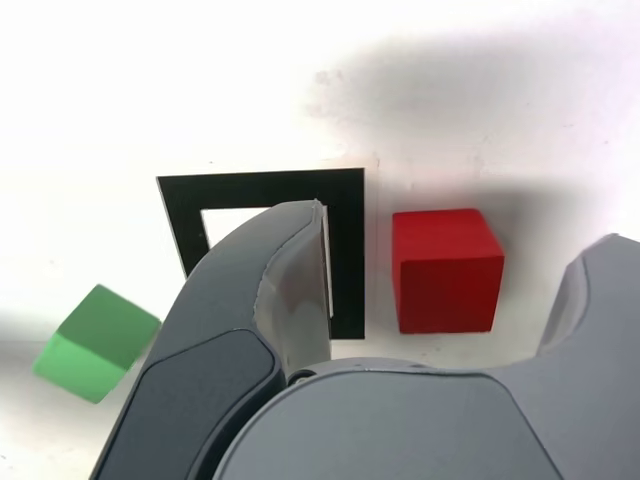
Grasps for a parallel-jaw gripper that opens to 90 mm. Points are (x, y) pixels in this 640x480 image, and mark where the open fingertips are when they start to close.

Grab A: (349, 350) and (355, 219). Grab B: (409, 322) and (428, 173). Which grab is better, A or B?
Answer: B

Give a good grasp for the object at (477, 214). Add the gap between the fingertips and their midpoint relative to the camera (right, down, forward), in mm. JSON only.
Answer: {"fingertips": [[351, 286], [529, 216]], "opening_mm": 86, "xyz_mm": [55, 6, 182]}

